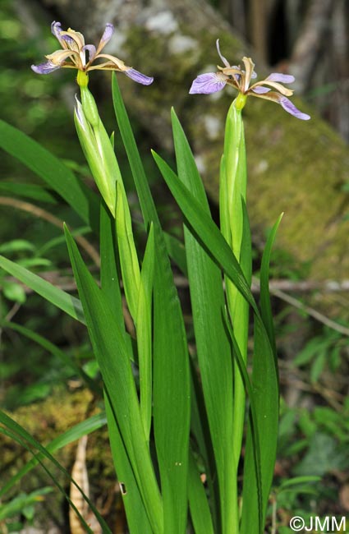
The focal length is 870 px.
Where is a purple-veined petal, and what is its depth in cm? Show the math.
Pixel: (208, 84)
Edges: (190, 89), (225, 79)
Size in pixels = √((225 - 190)² + (89 - 79)²) = 36 px
True size ≈ 2.3 cm
Depth = focal length × true size / size in pixels = 870 × 2.3 / 36 = 55.6 cm
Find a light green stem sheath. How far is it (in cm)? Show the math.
Pixel: (233, 239)
Edges: (236, 98), (236, 531)
Size in pixels = 531 - 98 = 433 px
True size ≈ 28.6 cm
Depth = focal length × true size / size in pixels = 870 × 28.6 / 433 = 57.5 cm
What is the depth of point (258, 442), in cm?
58.9
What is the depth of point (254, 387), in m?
0.59
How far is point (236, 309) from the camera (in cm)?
59.0
